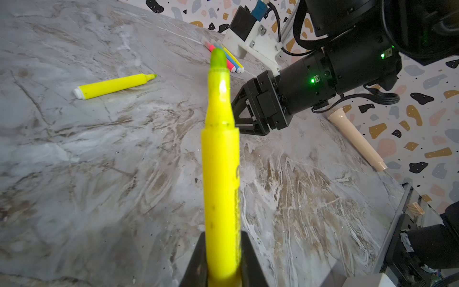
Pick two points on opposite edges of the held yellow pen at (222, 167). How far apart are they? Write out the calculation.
Real span ≈ 1.3 cm
Edges: (202, 168), (238, 167)
Span in pixels = √((238 - 202)² + (168 - 167)²) = 36 px
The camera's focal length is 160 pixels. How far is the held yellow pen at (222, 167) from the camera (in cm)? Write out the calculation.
Distance = focal length · real span / span in pixels = 160 · 1.3 / 36 = 5.8 cm
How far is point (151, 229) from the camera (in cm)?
16.5
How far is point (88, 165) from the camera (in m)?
0.173
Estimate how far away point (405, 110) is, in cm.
51.6
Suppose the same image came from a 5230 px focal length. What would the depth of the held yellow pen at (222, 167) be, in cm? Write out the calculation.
Distance = focal length · real span / span in pixels = 5230 · 1.3 / 36 = 188.9 cm
